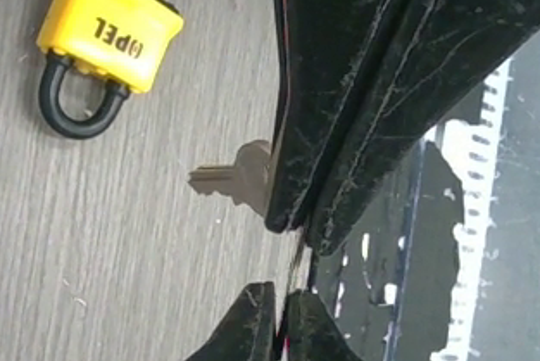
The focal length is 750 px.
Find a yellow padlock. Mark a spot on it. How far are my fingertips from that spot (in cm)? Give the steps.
Where the fingertips would meet: pixel (273, 301), depth ≈ 14.9 cm
Yellow padlock: pixel (109, 26), depth ≈ 28.2 cm
Forward = object depth − fingertip depth = 28.2 − 14.9 = 13.3 cm
Right of the fingertips ≈ -6.5 cm
Down from the fingertips ≈ -8.7 cm
Straight-line distance = √(forward² + right² + down²) = √(13.3² + (-6.5)² + (-8.7)²) = 17.2 cm
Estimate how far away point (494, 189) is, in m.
0.462
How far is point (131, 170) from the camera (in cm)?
32.1
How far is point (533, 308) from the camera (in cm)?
49.2
